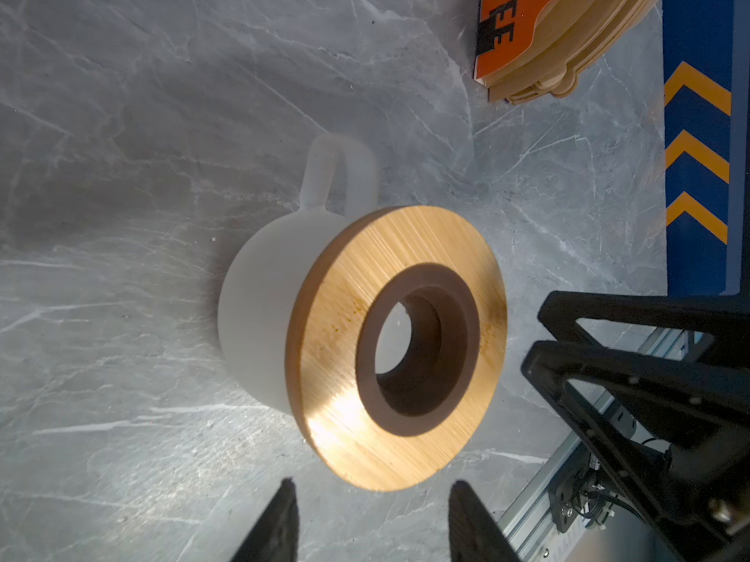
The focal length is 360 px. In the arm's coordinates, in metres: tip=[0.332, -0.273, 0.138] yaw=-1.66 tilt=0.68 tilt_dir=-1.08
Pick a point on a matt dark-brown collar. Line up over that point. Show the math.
Matt dark-brown collar: at (459, 314)
Going straight down, the gripper lands at: (324, 458)
Gap right in the picture ≈ 0.059 m
Gap up in the picture ≈ 0.037 m
Picture right, in the arm's axes = (cos(yaw), sin(yaw)) = (cos(-1.66), sin(-1.66)) = (-0.089, -0.996)
Picture up, in the arm's axes = (-sin(yaw), cos(yaw)) = (0.996, -0.089)
Move = gap right × picture right + gap up × picture up = 0.059 × (-0.089, -0.996) + 0.037 × (0.996, -0.089) = (0.032, -0.062) m
Goal = tip + move = (0.332, -0.273) + (0.032, -0.062) = (0.364, -0.335) m
Distance to move = √(0.032² + (-0.062)²) = 0.070 m
Lined up to begin with (within 0.02 m)? 0.070 ≥ 0.02, so no
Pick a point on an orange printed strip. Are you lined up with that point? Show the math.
Orange printed strip: at (544, 4)
Going straight down, the gripper lands at: (324, 458)
Gap right in the picture ≈ 0.177 m
Gap up in the picture ≈ 0.203 m
Picture right, in the arm's axes = (cos(yaw), sin(yaw)) = (cos(-1.66), sin(-1.66)) = (-0.089, -0.996)
Picture up, in the arm's axes = (-sin(yaw), cos(yaw)) = (0.996, -0.089)
Move = gap right × picture right + gap up × picture up = 0.177 × (-0.089, -0.996) + 0.203 × (0.996, -0.089) = (0.186, -0.194) m
Goal = tip + move = (0.332, -0.273) + (0.186, -0.194) = (0.518, -0.467) m
Distance to move = √(0.186² + (-0.194)²) = 0.269 m
Lined up (within 0.02 m)? 0.269 ≥ 0.02, so no
